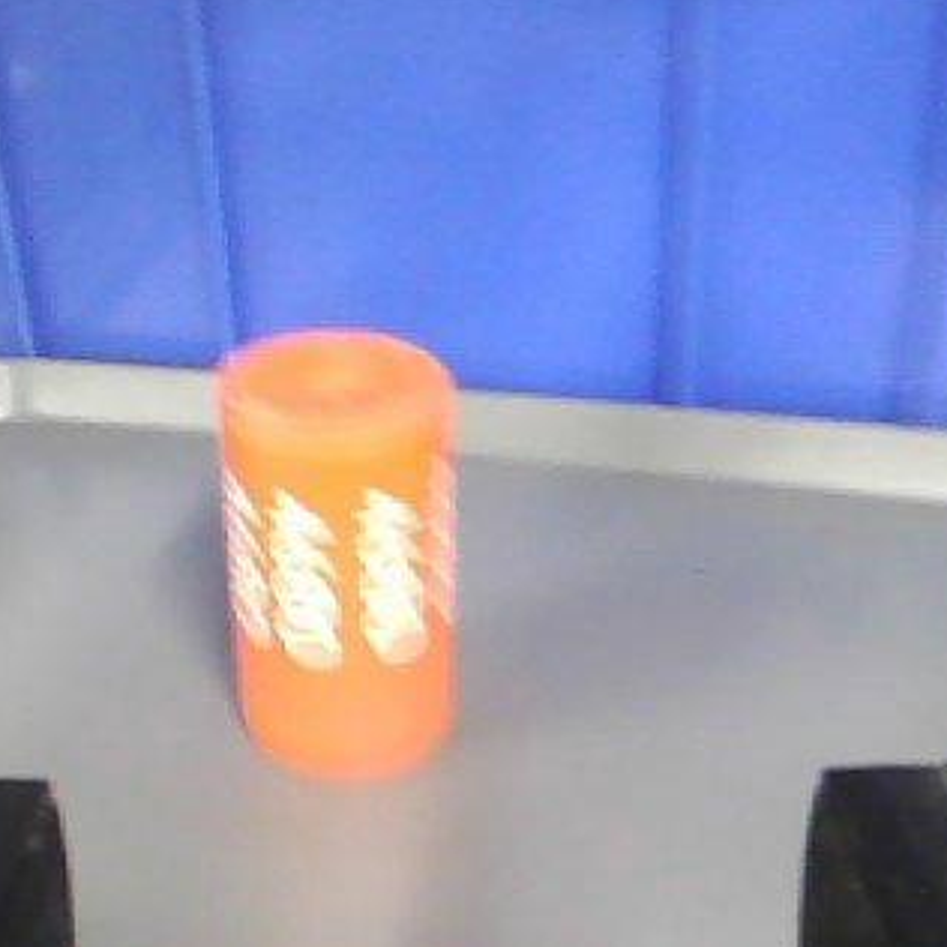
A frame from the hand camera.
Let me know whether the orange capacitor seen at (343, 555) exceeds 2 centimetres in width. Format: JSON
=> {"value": true}
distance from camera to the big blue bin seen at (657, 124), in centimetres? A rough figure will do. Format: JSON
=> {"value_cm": 40}
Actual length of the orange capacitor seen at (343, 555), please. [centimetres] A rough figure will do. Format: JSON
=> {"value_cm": 9}
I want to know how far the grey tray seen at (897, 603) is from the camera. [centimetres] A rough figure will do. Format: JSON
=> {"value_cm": 37}
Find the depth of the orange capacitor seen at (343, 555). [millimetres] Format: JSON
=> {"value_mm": 291}
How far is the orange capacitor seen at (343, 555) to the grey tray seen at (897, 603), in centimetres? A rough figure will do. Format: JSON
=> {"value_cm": 15}
